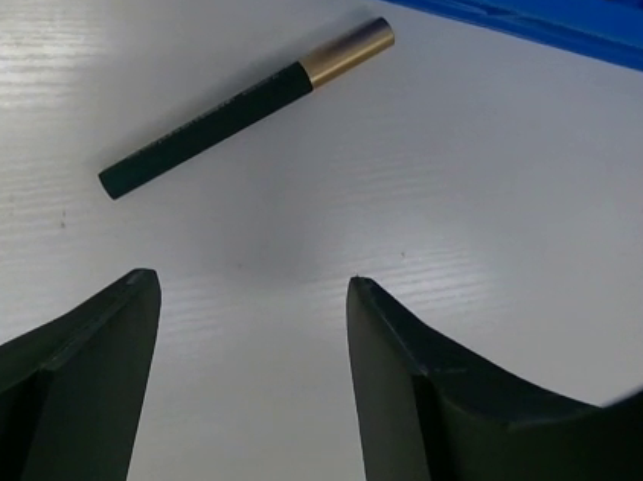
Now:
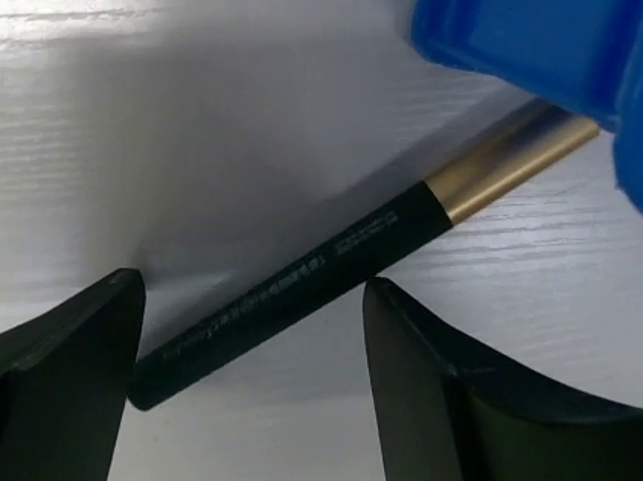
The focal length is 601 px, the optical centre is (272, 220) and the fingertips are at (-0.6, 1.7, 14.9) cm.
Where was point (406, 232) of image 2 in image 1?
[285, 89]
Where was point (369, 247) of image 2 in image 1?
[263, 93]
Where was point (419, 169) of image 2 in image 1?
[295, 53]
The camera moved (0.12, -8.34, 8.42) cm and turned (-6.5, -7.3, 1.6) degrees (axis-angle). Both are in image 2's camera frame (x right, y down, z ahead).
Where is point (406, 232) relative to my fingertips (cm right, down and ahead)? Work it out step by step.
In image 1: (285, 89)
Lens distortion: small
Without the rotation = (285, 89) rotated by (6.5, 7.3, -1.6) degrees = (359, 12)
Shift in y = 12 - 232 = -220 px
Pixels from centre = 12 - 220 = -208 px
Depth = (focal length * move down - pixels from centre * move ahead) / shift = (601 * (-8.34) - (-208) * 8.42) / (-220) = (-5012.34 - (-1751.36)) / (-220) = -3260.98 / (-220) = 14.8 cm
Right of the camera = (x - centre x) * depth / focal length = (406 - 272) * 14.8 / 601 = 3.3 cm
Down from the camera = (y - centre y) * depth / focal length = (232 - 220) * 14.8 / 601 = 0.3 cm
Offset = (right, down, depth) - fingertips = (3.3, 0.3, 14.8) - (-0.6, 1.7, 14.9) = (3.9, -1.4, -0.1) cm
Would the fingertips close on that exact spot? maybe
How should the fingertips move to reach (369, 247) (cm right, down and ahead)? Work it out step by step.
In image 1: (263, 93)
Lens distortion: small
Without the rotation = (263, 93) rotated by (6.5, 7.3, -1.6) degrees = (336, 18)
Shift in y = 18 - 247 = -229 px
Pixels from centre = 18 - 220 = -202 px
Depth = (focal length * move down - pixels from centre * move ahead) / shift = (601 * (-8.34) - (-202) * 8.42) / (-229) = (-5012.34 - (-1700.84)) / (-229) = -3311.5 / (-229) = 14.5 cm
Right of the camera = (x - centre x) * depth / focal length = (369 - 272) * 14.5 / 601 = 2.3 cm
Down from the camera = (y - centre y) * depth / focal length = (247 - 220) * 14.5 / 601 = 0.7 cm
Offset = (right, down, depth) - fingertips = (2.3, 0.7, 14.5) - (-0.6, 1.7, 14.9) = (2.9, -1.0, -0.4) cm
Would the fingertips close on that exact spot? maybe
